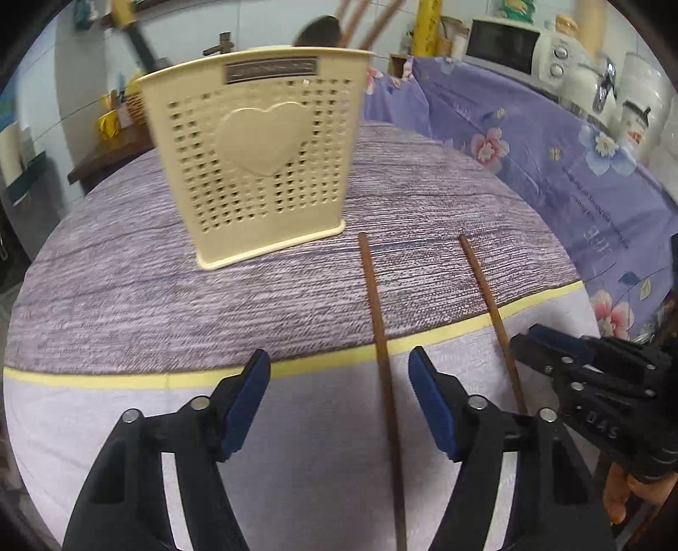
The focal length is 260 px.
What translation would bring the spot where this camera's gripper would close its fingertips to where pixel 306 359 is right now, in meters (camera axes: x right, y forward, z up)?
(-0.020, 0.022, -0.011)

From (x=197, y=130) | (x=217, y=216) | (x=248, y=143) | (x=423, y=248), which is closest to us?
(x=197, y=130)

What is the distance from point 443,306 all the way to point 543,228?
0.835 ft

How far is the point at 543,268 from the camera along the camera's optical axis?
0.736ft

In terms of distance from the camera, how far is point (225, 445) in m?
0.06

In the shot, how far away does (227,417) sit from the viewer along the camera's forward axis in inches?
2.78

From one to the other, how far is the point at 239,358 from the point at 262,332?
24 mm

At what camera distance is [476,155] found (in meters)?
0.62

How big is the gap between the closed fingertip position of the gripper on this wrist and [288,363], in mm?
38

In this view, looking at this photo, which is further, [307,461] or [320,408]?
[320,408]

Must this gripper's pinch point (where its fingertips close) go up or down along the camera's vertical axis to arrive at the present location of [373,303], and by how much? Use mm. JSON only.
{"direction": "up", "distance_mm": 21}

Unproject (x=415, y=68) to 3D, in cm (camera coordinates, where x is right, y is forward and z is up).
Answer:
(30.3, 74.2, 87.1)

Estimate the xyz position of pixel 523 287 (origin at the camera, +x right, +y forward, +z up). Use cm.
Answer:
(17.3, 20.0, -0.2)

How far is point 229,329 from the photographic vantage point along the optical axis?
160mm

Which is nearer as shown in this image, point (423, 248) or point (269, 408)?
point (269, 408)

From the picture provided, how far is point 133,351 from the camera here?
13.8 centimetres

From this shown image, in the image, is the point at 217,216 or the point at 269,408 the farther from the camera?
the point at 217,216

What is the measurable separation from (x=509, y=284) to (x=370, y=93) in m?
0.67

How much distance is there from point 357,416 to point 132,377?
15.1 cm

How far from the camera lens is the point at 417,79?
0.76m

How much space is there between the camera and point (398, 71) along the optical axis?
0.87 metres

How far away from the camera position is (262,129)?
0.419 feet

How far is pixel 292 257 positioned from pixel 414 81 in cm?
101.1

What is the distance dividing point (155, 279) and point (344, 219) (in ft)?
0.59

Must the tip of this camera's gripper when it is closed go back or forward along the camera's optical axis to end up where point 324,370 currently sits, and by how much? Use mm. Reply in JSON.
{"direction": "forward", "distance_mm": 19}

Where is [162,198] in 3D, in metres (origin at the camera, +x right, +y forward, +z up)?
(-0.220, 0.256, 0.107)

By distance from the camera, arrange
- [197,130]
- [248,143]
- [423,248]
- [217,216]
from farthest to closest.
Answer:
1. [423,248]
2. [217,216]
3. [248,143]
4. [197,130]
